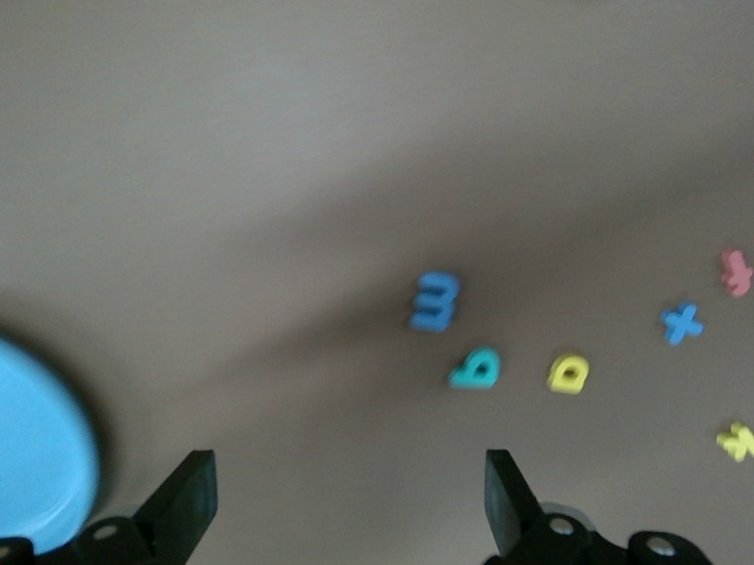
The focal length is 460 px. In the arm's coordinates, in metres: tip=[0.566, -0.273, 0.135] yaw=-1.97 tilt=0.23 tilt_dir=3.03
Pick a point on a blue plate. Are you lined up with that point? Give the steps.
Blue plate: at (41, 452)
Going straight down, the gripper lands at: (349, 314)
Error right in the image ~ -0.213 m
Error up in the image ~ -0.088 m
Image right, in the arm's axes = (cos(yaw), sin(yaw)) = (cos(-1.97), sin(-1.97)) = (-0.389, -0.921)
Image up, in the arm's axes = (-sin(yaw), cos(yaw)) = (0.921, -0.389)
Move = error right * image right + error up * image up = -0.213 * (-0.389, -0.921) + (-0.088) * (0.921, -0.389) = (0.002, 0.230) m
Goal = tip + move = (0.566, -0.273) + (0.002, 0.230) = (0.568, -0.043) m
Distance to move = sqrt(0.002**2 + 0.230**2) = 0.230 m
Lined up (within 0.02 m)? 0.230 >= 0.02, so no
